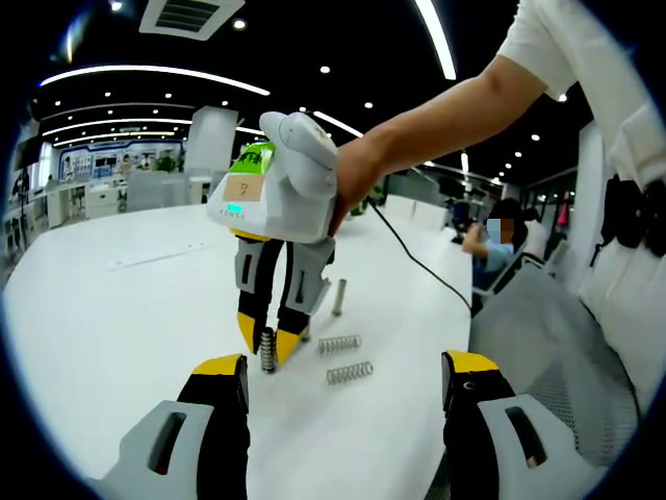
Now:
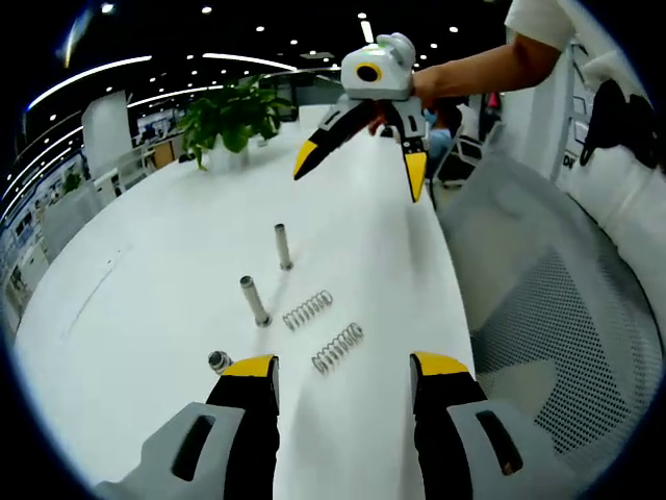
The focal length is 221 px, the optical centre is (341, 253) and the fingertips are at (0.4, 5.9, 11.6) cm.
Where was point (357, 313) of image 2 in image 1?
[375, 358]
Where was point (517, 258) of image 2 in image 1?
[531, 364]
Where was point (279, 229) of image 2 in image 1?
[341, 283]
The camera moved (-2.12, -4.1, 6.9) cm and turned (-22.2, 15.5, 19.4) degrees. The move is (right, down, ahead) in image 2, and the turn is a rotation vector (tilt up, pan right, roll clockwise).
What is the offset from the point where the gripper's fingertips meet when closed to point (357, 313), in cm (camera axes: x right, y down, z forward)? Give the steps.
Same point in image 1: (375, 358)
Lens distortion: too large to triangulate
Depth: about 21.9 cm
Right of the camera = (x - centre x) * depth / focal length = (357 - 341) * 21.9 / 221 = 1.6 cm
Down from the camera = (y - centre y) * depth / focal length = (313 - 253) * 21.9 / 221 = 5.9 cm
From the fingertips = (right, down, depth) - fingertips = (1.6, 5.9, 21.9) - (0.4, 5.9, 11.6) = (1.2, 0.0, 10.3) cm
Would the fingertips close on that exact spot? no
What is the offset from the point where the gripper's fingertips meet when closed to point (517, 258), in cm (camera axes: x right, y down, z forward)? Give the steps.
Same point in image 1: (531, 364)
Lens distortion: too large to triangulate
Depth: about 21.5 cm
Right of the camera: about 22.3 cm
Down from the camera: about 0.6 cm
From the fingertips = (right, down, depth) - fingertips = (22.3, 0.6, 21.5) - (0.4, 5.9, 11.6) = (21.9, -5.3, 9.9) cm
Would the fingertips close on that exact spot? no
